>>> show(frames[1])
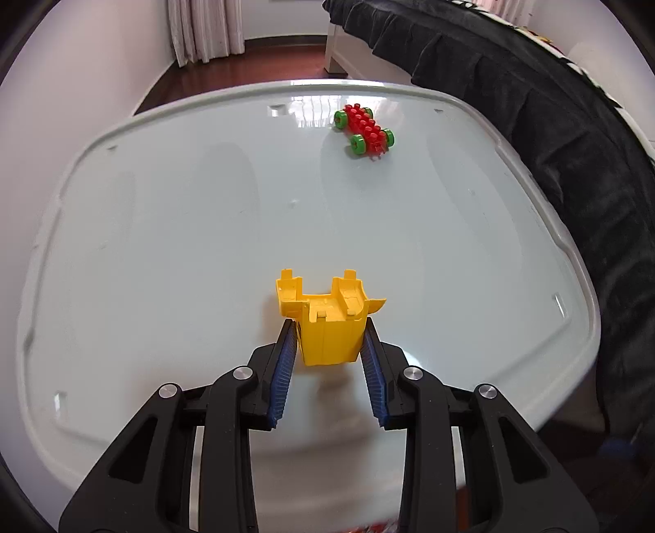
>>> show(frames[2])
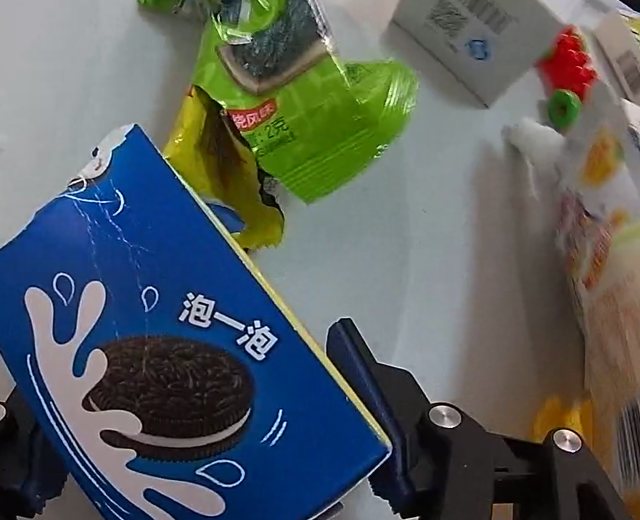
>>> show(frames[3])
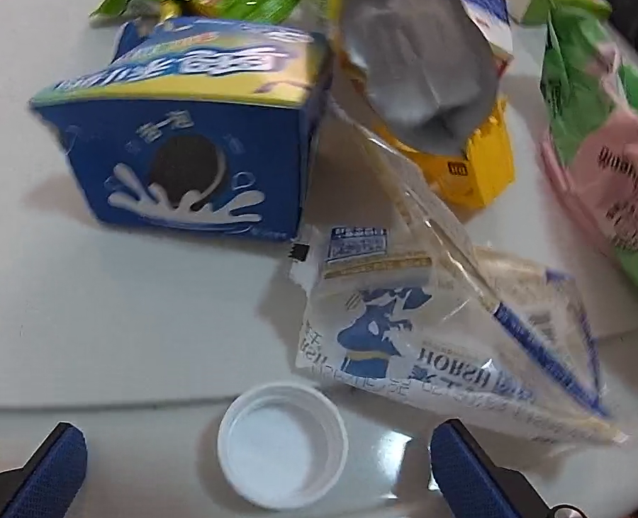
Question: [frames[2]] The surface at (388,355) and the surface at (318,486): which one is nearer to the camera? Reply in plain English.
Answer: Weighing the surface at (388,355) against the surface at (318,486) for camera distance, the nearer is the surface at (318,486).

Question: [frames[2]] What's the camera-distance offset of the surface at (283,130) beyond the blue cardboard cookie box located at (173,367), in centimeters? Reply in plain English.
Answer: The difference in camera distance, the surface at (283,130) minus the blue cardboard cookie box located at (173,367), is 4.1 centimetres.

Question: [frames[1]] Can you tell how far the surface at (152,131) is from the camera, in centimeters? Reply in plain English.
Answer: From where the picture was taken, the surface at (152,131) is about 21.8 centimetres away.

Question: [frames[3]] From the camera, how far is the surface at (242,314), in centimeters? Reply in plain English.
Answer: From where the picture was taken, the surface at (242,314) is about 12.6 centimetres away.

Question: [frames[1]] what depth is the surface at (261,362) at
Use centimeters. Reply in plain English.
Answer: From the lens, the surface at (261,362) is about 8.6 centimetres away.

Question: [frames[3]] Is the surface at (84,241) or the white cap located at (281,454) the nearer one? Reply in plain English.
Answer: The nearer to the camera, of the surface at (84,241) and the white cap located at (281,454), is the white cap located at (281,454).

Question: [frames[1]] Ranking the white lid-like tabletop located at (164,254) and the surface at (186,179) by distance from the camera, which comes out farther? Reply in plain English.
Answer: Of the white lid-like tabletop located at (164,254) and the surface at (186,179), the one with the larger depth is the surface at (186,179).

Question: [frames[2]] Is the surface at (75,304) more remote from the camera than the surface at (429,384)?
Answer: No

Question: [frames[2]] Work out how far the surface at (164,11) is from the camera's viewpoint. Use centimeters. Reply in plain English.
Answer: Relative to the camera, the surface at (164,11) sits at a depth of 15.7 centimetres.

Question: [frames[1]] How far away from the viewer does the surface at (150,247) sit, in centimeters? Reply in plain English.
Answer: The picture puts the surface at (150,247) at a depth of 15.5 centimetres.

